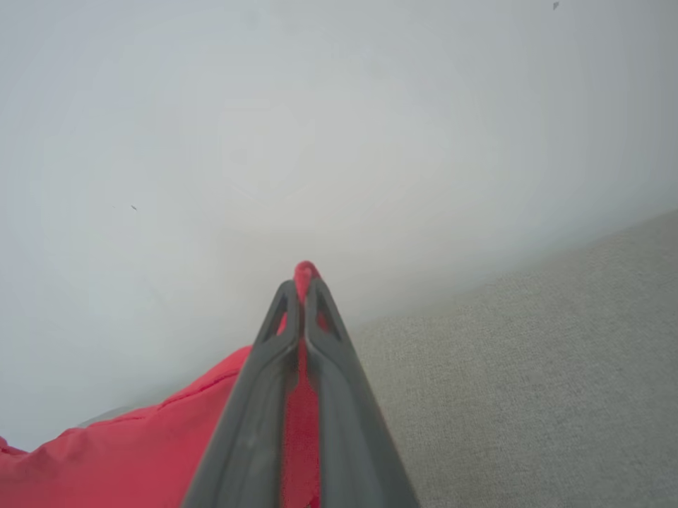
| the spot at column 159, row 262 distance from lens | 540 millimeters. |
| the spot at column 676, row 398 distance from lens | 210 millimeters. |
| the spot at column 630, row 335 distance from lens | 259 millimeters. |
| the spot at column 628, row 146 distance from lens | 438 millimeters. |
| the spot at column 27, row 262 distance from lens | 551 millimeters. |
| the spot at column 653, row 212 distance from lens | 470 millimeters. |
